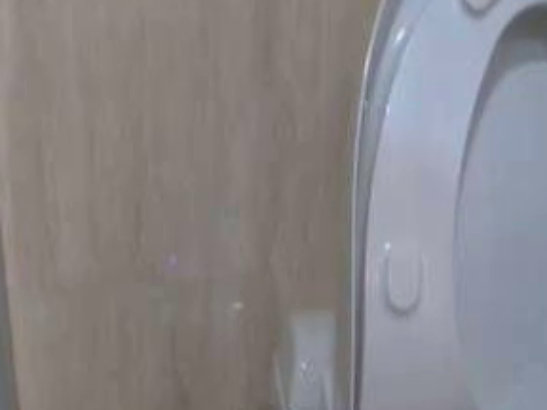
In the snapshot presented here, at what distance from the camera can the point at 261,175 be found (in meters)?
0.829

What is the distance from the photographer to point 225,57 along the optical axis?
0.804 metres

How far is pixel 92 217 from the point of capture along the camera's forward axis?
2.630 ft

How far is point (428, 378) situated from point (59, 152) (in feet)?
1.660

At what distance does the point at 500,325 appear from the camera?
1.982 ft

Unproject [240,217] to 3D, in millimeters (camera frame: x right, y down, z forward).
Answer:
(-47, 13, 830)

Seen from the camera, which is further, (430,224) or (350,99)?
(350,99)

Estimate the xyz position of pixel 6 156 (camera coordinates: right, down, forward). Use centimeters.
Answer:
(-33.6, -4.5, 77.8)

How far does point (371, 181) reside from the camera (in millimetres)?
540

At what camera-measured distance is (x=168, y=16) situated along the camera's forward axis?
2.590 ft

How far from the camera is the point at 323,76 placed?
826mm

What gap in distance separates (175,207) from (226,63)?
0.155m

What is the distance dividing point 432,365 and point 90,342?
1.567 feet

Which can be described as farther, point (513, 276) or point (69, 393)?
point (69, 393)

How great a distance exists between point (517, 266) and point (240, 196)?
1.195ft

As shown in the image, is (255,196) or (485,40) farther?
(255,196)

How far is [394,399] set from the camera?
0.535m

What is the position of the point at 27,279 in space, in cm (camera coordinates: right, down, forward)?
(-32.0, 7.3, 79.6)

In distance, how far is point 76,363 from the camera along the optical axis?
0.817 m

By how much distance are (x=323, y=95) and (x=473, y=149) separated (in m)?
0.268

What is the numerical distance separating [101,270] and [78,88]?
0.580 feet
